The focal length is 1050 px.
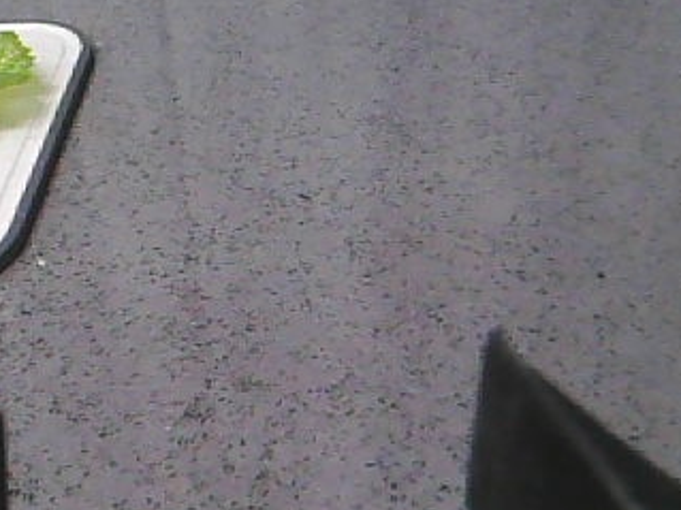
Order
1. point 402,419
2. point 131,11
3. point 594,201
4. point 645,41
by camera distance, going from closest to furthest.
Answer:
point 402,419 → point 594,201 → point 645,41 → point 131,11

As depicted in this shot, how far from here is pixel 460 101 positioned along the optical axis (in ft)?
1.743

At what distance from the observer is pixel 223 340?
1.292 ft

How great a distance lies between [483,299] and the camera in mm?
414

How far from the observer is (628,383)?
381 millimetres

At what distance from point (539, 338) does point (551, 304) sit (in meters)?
0.020

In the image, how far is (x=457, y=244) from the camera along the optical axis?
43.9 centimetres

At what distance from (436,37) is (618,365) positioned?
0.847ft

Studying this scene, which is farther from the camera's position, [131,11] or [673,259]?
[131,11]

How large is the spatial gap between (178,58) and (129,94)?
44mm

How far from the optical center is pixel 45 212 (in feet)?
1.498

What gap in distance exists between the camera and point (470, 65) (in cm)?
56.1

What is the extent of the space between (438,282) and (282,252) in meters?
0.064

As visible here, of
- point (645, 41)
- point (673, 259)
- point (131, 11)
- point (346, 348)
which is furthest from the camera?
point (131, 11)

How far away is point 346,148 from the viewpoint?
19.60 inches

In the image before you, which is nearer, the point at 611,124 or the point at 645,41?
the point at 611,124

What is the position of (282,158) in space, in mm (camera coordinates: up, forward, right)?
(45, 490, -27)

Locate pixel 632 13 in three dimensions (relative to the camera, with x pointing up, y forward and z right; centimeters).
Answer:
(13.5, 60.5, 16.2)

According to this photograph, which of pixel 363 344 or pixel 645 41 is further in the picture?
pixel 645 41

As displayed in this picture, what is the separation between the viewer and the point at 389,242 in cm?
44.0

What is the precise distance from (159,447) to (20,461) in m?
0.046

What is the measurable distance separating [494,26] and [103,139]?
0.762 ft

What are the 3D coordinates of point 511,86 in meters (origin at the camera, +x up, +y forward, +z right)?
(0.086, 0.543, 0.086)
